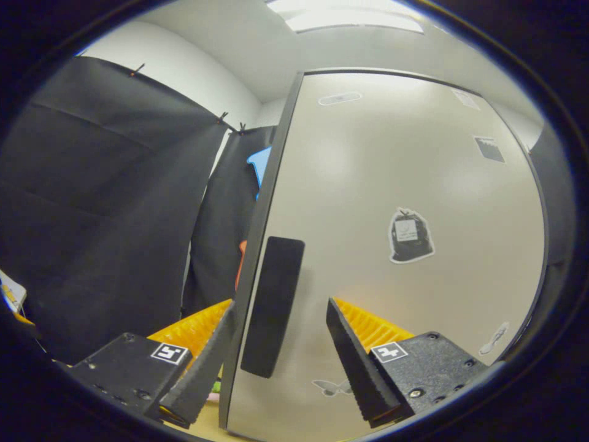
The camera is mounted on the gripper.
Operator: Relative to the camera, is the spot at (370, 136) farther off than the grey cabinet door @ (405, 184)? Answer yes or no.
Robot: Yes.
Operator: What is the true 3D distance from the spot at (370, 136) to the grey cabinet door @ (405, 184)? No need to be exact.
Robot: 70 mm.
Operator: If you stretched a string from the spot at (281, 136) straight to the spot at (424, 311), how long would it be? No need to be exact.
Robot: 242 mm.
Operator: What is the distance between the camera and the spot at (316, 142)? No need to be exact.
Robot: 194 mm.
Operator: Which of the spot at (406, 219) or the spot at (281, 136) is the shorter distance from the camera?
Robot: The spot at (406, 219).
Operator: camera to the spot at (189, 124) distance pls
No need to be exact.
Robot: 520 mm.
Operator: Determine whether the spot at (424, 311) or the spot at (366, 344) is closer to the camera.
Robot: The spot at (366, 344).
